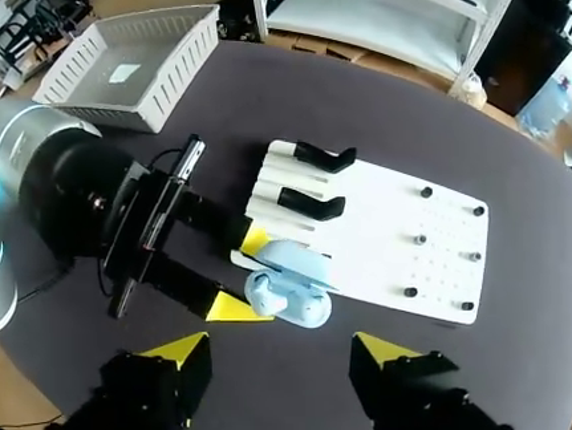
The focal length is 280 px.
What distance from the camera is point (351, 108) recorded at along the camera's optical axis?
1.194ft

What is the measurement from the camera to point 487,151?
0.337 meters

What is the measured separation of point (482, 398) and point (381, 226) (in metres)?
0.268

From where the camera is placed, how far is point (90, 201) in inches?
4.72

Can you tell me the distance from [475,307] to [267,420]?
0.275 metres

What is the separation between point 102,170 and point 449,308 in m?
0.343

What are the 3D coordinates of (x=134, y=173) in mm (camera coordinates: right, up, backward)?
(-95, 28, -157)

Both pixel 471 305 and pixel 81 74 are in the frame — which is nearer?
pixel 471 305

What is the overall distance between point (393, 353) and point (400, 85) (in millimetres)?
412

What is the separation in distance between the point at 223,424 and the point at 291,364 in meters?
0.110

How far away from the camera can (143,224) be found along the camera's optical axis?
159mm

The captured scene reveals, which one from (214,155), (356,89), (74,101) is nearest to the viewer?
(214,155)

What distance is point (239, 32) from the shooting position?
4.625 ft

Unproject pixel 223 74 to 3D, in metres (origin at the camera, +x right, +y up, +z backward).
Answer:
(-0.098, 0.224, -0.399)

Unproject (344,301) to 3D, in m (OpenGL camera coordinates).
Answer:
(0.062, -0.092, -0.284)

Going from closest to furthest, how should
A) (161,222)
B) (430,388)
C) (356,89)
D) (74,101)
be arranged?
(430,388) < (161,222) < (356,89) < (74,101)

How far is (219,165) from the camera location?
1.129 ft

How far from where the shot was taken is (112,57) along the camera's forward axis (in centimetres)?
45.5

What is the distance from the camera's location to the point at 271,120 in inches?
14.26

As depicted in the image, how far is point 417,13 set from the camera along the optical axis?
4.341 feet

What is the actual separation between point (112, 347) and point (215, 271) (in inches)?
6.89

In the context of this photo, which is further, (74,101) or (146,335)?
(74,101)

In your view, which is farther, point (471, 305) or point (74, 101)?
point (74, 101)
